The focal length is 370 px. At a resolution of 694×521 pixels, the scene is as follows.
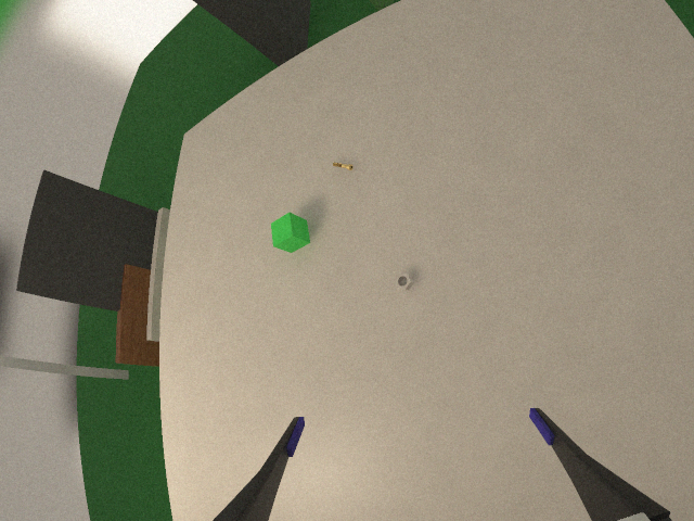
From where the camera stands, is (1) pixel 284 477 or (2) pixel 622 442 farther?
(1) pixel 284 477

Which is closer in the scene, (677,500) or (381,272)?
(677,500)

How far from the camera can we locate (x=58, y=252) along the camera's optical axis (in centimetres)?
167.2

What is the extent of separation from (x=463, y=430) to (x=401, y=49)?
1.929ft

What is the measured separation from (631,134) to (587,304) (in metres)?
0.214

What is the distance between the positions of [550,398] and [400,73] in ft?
1.706

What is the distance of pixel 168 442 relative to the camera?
710 millimetres

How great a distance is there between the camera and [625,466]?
0.266 m

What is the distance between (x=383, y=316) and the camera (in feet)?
1.557

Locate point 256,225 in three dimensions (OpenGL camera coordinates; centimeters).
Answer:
(-16.5, 6.3, -66.4)

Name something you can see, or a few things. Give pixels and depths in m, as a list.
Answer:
- bolt (344,166): 0.563 m
- block (290,232): 0.548 m
- nut (401,278): 0.466 m

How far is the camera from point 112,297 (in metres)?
1.920

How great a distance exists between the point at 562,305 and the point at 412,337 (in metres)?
0.182

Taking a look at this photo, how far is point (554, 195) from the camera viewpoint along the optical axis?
1.241ft

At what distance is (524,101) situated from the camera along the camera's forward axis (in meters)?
0.422

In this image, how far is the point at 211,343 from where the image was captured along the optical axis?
0.671m

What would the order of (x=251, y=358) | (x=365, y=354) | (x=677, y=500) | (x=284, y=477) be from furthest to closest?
1. (x=251, y=358)
2. (x=284, y=477)
3. (x=365, y=354)
4. (x=677, y=500)

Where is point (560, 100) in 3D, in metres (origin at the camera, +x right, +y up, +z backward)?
(0.268, 0.207, -0.393)
